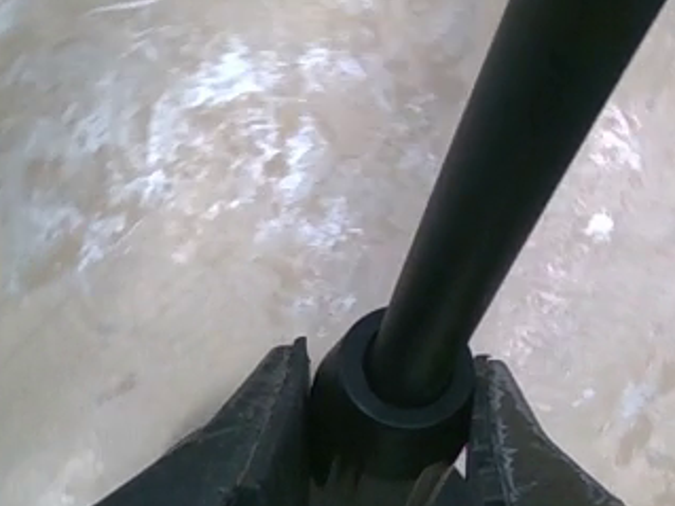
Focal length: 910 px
Which one is more in the foreground, the spot at pixel (608,333) or the spot at pixel (553,138)?
the spot at pixel (553,138)
Along the viewing direction, how far away is the spot at pixel (191,413) in cm?
about 28.8cm
Looking at this photo, is the spot at pixel (390,106) or the black stand pole at pixel (542,66) farther from where the picture was taken?
the spot at pixel (390,106)
I want to know how far the spot at pixel (259,242) is from the camera. In cm, please.
about 29.2cm
does the camera sit more than 60cm from the spot at pixel (644,282)
(Y/N)
N
